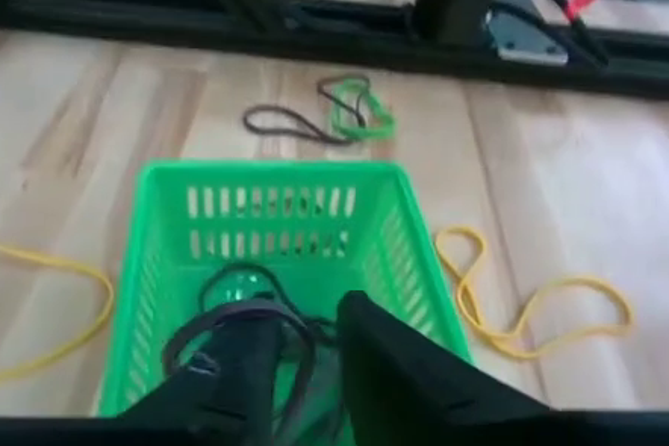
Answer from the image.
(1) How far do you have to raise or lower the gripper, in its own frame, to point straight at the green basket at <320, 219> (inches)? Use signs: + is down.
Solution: 0.8
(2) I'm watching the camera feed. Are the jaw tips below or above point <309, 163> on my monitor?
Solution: below
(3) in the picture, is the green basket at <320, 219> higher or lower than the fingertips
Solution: higher
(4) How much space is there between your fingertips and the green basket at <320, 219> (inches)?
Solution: 4.9
